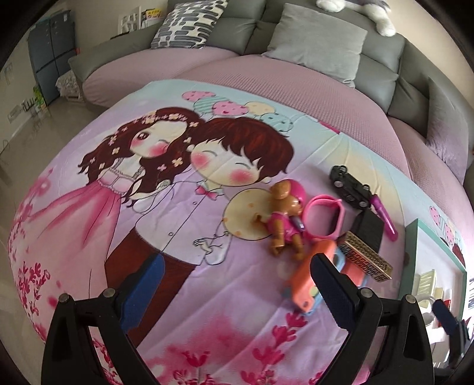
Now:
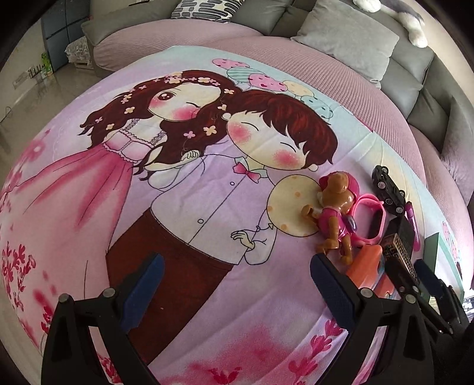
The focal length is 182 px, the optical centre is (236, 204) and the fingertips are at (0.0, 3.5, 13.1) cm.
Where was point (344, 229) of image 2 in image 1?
[291, 229]
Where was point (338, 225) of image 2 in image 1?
[283, 226]
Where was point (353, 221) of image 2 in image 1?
[300, 221]
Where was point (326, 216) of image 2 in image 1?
[272, 220]
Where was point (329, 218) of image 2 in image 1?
[274, 221]
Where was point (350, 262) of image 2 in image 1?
[302, 258]
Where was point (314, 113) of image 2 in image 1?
[272, 130]
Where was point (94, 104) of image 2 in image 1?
[88, 146]
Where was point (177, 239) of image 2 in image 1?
[154, 249]
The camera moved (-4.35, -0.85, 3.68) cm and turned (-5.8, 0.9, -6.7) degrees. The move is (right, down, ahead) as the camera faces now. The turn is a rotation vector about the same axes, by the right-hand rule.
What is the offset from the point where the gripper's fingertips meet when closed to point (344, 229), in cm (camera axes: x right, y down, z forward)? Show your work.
Match in image 1: (291, 229)
Lens distortion: too large to triangulate
Estimated depth ~ 13.3 cm
Right of the camera ~ 9.1 cm
Down from the camera ~ 2.1 cm
Offset = (right, down, depth) - fingertips = (9.1, 2.1, 13.3) - (0.0, 3.5, 13.1) = (9.1, -1.4, 0.2) cm
Between the fingers? no
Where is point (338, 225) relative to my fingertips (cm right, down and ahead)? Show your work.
Match in image 1: (283, 226)
Lens distortion: too large to triangulate
Estimated depth ~ 13.0 cm
Right of the camera ~ 8.3 cm
Down from the camera ~ 1.7 cm
Offset = (right, down, depth) - fingertips = (8.3, 1.7, 13.0) - (0.0, 3.5, 13.1) = (8.3, -1.8, -0.1) cm
Between the fingers? no
